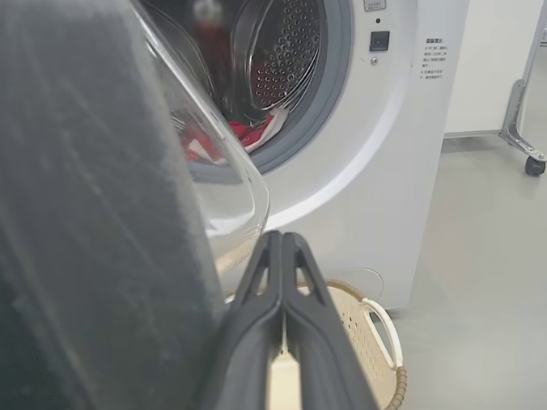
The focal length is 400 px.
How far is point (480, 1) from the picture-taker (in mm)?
960

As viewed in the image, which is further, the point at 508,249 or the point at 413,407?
the point at 508,249

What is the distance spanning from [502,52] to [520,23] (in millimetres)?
80

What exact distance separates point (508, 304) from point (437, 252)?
16.8 cm

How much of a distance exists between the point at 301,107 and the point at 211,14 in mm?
293

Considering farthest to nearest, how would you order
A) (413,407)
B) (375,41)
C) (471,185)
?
(471,185) → (413,407) → (375,41)

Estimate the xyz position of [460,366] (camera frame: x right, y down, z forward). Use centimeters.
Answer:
(28.6, 24.7, 59.9)

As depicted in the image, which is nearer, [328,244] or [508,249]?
[328,244]

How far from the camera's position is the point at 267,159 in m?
0.490

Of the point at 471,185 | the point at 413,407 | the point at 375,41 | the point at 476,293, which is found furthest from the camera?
the point at 471,185

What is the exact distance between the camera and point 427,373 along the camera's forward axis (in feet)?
1.944

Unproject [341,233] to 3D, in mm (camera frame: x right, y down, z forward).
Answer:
(94, 40, 546)

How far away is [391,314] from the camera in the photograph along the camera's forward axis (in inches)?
27.11

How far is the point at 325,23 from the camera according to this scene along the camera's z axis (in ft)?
1.360

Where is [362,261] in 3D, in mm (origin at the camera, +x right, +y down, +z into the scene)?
(132, 84, 583)

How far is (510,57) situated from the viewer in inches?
41.39

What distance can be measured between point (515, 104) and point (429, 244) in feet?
1.981

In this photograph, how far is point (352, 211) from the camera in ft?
1.733

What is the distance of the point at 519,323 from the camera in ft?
2.186

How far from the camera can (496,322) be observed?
0.670 meters

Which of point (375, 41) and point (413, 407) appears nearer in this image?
point (375, 41)

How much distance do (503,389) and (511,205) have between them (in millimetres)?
552

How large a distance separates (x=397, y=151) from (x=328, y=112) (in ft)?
0.329
